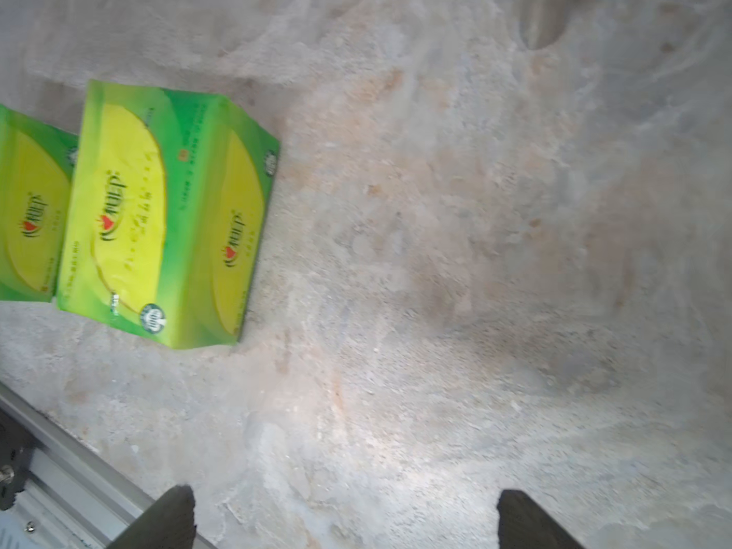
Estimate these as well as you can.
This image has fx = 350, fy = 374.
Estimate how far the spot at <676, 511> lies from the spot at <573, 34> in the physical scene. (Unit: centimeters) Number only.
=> 23.1
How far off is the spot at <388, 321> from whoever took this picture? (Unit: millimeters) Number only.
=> 216
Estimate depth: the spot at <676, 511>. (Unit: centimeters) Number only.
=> 17.0
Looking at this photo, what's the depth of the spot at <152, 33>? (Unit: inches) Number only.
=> 11.4
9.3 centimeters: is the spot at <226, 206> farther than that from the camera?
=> yes
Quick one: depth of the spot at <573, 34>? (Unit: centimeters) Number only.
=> 20.4
